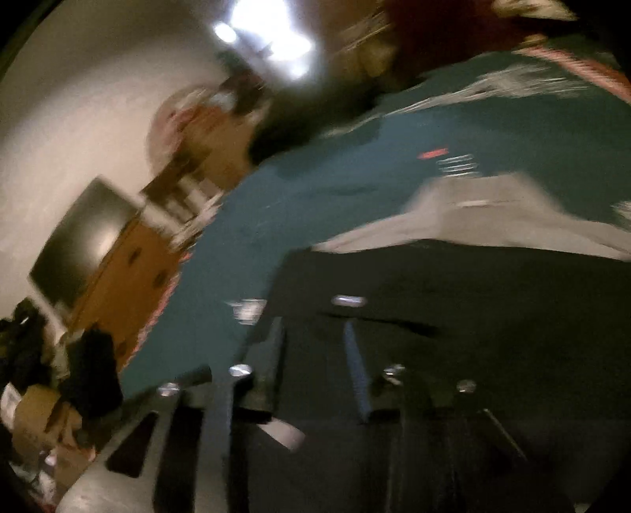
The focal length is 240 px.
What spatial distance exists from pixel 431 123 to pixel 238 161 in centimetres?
129.4

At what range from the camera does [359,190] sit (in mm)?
316

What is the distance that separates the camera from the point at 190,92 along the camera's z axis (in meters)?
1.290

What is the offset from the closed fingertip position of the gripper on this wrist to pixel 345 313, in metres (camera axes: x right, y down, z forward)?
(0.023, 0.001, 0.055)

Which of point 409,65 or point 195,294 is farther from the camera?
point 409,65

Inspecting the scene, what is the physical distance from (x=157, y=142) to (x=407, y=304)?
182.2 centimetres

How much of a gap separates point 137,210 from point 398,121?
143.8 cm

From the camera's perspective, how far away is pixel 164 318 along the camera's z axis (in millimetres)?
422

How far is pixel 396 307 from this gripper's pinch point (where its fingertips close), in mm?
61

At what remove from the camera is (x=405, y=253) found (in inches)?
7.80

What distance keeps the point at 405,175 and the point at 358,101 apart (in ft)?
1.511

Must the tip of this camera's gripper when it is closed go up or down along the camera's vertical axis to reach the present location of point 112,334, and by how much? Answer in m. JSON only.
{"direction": "down", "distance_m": 0.316}

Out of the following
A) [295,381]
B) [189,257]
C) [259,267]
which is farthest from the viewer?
[189,257]

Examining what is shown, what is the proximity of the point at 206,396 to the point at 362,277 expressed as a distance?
0.158 m

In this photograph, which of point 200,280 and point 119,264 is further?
point 119,264

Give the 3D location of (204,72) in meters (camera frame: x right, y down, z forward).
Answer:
(-0.968, -1.692, 1.480)

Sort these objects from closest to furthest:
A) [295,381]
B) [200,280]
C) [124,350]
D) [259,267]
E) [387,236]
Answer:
[295,381]
[387,236]
[259,267]
[200,280]
[124,350]

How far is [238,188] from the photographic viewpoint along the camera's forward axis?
2.112ft

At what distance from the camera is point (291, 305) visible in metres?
0.247

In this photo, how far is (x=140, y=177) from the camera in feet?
4.084

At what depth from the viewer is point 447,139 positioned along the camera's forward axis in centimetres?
27.7

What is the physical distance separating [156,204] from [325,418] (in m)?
1.671

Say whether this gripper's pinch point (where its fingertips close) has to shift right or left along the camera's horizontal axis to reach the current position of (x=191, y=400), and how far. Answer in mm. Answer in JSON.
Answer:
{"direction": "left", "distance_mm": 39}

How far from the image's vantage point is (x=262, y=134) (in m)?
0.799

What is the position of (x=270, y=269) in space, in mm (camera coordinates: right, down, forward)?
(-58, 7, 321)

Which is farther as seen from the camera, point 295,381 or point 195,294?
point 195,294

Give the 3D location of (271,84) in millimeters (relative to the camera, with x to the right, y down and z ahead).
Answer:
(-352, -1501, 1602)
